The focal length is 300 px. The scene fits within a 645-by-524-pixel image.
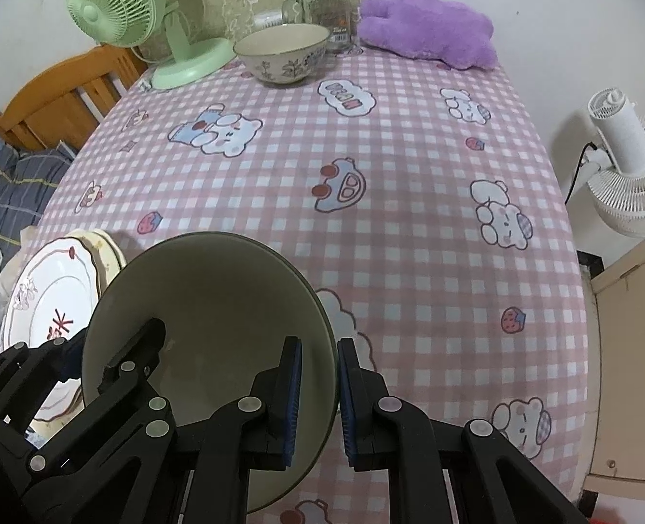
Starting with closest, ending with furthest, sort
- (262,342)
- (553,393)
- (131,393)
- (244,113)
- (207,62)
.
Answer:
(131,393) → (262,342) → (553,393) → (244,113) → (207,62)

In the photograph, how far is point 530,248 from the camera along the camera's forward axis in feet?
0.740

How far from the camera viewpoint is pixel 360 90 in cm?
33.7

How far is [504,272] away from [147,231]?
1.106 feet

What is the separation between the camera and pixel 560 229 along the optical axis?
23.2 centimetres

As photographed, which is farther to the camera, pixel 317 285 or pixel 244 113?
pixel 244 113

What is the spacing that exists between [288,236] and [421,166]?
0.148 m

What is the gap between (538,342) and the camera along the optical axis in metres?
0.190

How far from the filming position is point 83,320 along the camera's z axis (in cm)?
19.9

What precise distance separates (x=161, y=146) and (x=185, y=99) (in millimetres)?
111

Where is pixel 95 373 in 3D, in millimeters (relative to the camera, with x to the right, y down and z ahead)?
(-109, 53, 105)

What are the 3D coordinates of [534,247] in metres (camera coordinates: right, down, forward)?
(0.198, -0.016, 0.226)

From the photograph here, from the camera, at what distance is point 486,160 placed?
27.4 cm

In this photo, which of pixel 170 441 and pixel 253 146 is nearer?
pixel 170 441

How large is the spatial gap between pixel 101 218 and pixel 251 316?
0.288m

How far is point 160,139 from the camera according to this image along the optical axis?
33.1cm

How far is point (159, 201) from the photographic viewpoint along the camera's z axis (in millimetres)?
280

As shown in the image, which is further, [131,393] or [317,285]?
[317,285]

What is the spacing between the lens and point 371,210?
0.252 meters

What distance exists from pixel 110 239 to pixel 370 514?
30.8 cm

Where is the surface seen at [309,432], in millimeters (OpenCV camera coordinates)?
(-4, 63, 97)

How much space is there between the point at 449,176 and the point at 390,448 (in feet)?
0.865

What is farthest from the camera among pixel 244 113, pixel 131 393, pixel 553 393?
pixel 244 113
